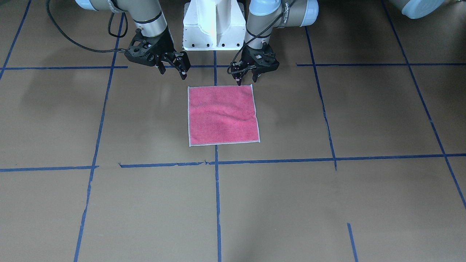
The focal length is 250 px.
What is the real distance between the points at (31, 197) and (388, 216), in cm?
110.3
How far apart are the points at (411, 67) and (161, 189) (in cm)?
108.6
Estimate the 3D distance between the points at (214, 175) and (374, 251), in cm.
53.0
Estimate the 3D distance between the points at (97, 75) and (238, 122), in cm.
57.1
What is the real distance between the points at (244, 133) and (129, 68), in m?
0.511
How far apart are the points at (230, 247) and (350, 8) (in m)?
1.153
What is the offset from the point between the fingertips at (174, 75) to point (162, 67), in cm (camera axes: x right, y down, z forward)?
-3.4, -2.3, -0.7
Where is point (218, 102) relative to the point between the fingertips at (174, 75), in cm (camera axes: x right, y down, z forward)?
13.8, 7.4, 10.9
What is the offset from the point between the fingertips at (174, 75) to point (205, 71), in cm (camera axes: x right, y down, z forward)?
8.4, -5.2, 16.5
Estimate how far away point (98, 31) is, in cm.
104.4
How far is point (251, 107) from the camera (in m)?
0.923
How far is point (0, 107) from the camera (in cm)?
88.1
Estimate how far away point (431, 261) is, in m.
0.744
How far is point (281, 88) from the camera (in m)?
0.970
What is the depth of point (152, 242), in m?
0.729
